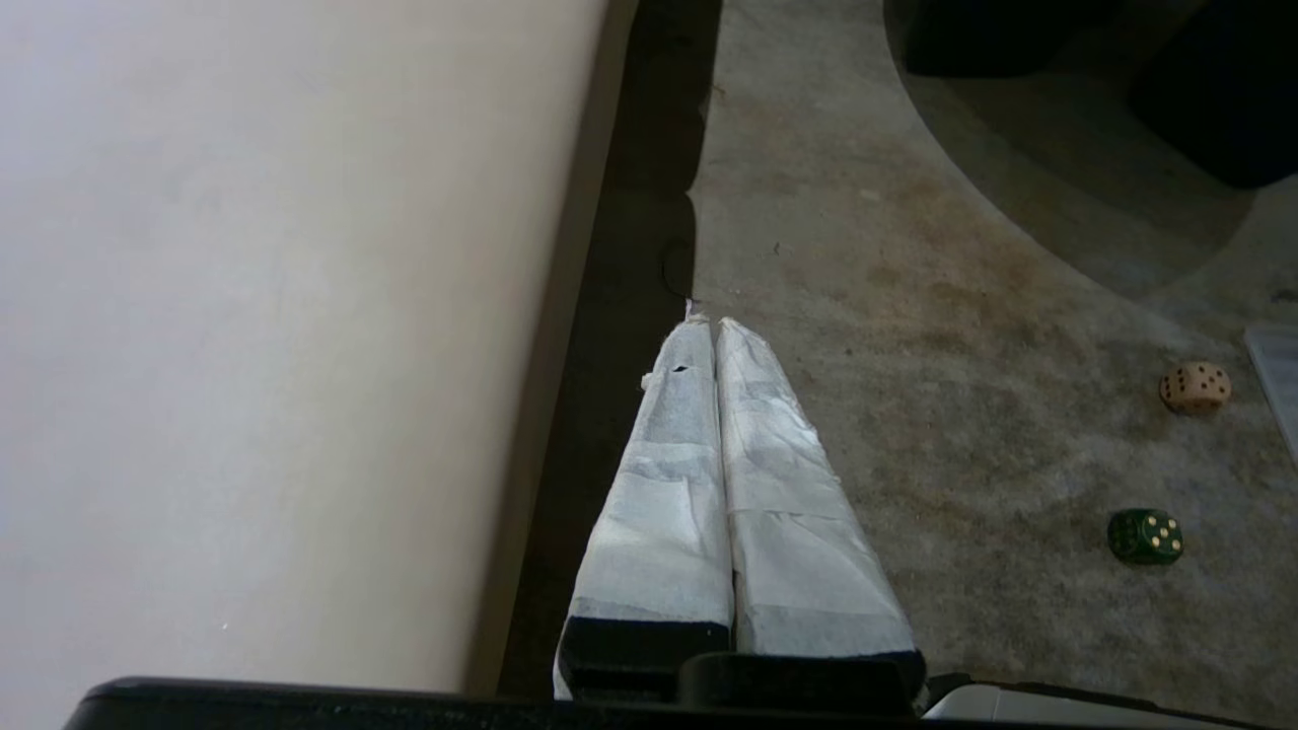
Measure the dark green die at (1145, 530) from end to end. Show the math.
Real size ≈ 5.9 cm
Opposite edges: (1145, 508), (1145, 564)
Size in pixels = 564 − 508 = 56 px
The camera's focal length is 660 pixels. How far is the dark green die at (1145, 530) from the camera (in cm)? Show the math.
Depth = focal length × real size / size in pixels = 660 × 5.9 / 56 = 69.5 cm
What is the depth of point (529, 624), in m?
0.654
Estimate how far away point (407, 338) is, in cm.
28.9
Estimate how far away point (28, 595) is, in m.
0.232
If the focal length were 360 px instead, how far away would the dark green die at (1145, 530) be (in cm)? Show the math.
Depth = focal length × real size / size in pixels = 360 × 5.9 / 56 = 37.9 cm
